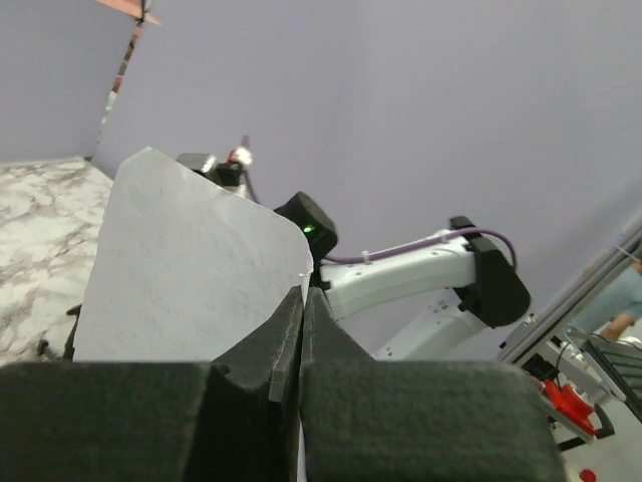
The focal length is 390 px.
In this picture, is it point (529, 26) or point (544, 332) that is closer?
point (529, 26)

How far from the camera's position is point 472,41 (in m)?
0.688

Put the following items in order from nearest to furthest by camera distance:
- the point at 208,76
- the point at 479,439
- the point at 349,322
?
the point at 479,439 → the point at 208,76 → the point at 349,322

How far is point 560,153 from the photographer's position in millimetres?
697

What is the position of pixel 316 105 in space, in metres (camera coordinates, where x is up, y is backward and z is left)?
(0.280, -0.787, 0.016)

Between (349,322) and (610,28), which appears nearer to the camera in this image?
(610,28)

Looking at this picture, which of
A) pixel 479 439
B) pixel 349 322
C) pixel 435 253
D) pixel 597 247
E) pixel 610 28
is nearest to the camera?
pixel 479 439

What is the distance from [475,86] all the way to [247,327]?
0.702 metres

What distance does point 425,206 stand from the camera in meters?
0.785

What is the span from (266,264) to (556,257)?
0.749m

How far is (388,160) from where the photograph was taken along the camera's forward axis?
30.68 inches

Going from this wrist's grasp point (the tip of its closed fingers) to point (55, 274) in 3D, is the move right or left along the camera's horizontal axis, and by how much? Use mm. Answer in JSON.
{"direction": "left", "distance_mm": 416}

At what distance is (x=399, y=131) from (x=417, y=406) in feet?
2.549

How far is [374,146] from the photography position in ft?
2.556

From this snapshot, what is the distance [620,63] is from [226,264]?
0.770m

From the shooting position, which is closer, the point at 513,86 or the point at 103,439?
the point at 103,439

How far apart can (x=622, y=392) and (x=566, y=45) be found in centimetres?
55.6

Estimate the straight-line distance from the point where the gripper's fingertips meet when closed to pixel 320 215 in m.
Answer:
0.293

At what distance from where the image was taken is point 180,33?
81.6cm

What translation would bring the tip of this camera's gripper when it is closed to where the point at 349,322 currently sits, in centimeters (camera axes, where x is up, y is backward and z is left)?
(-16.0, -76.7, -6.5)

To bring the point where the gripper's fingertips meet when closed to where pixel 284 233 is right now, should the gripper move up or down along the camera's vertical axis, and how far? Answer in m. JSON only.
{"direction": "up", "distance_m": 0.024}

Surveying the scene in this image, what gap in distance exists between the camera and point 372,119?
76.7 cm

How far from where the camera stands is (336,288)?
0.462 m

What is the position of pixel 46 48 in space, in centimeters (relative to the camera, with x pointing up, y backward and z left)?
(35.3, -69.7, 49.8)

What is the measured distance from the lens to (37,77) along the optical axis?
2.350 feet

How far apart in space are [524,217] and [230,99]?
638mm

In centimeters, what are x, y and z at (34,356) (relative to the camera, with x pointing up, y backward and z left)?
(-14.1, -49.2, 36.7)
